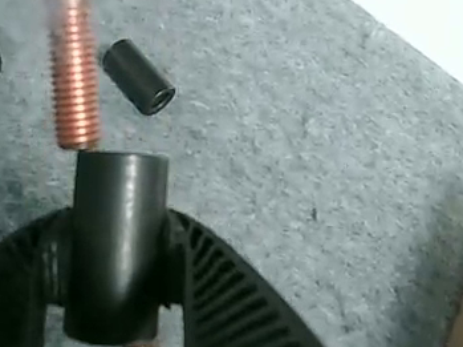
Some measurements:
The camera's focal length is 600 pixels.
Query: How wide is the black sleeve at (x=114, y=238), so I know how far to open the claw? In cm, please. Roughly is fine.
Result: Just about 2 cm.
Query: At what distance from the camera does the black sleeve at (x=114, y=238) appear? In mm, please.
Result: The camera is 117 mm from the black sleeve at (x=114, y=238).
